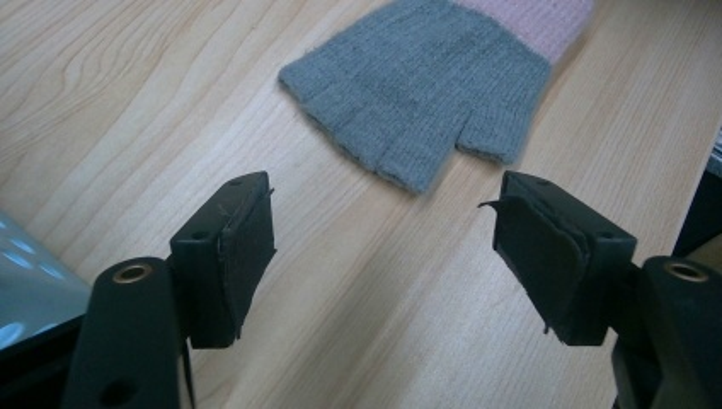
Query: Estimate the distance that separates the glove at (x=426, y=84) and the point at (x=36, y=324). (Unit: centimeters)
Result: Around 17.6 centimeters.
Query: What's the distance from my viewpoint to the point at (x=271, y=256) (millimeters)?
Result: Around 103 millimeters.
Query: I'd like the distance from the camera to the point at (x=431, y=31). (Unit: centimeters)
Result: Around 19.3 centimeters.
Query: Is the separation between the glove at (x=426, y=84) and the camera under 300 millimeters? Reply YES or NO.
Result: YES.
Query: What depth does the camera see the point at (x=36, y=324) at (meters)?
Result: Around 0.110 meters.
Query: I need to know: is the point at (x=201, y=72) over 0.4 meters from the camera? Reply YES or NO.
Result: NO.
